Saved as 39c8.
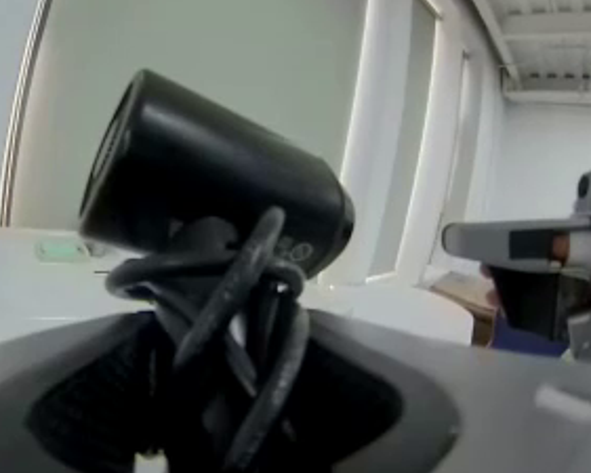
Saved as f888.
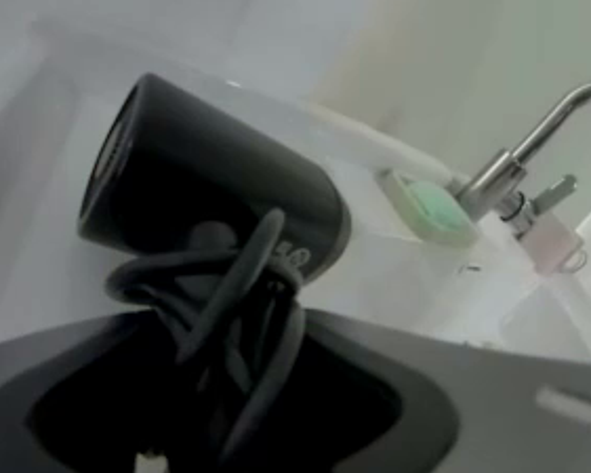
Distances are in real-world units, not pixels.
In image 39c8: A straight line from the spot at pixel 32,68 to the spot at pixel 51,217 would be 0.432 meters long.
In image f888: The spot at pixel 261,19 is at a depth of 0.221 meters.
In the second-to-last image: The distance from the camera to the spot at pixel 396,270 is 2.441 meters.
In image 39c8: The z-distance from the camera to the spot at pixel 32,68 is 0.552 meters.
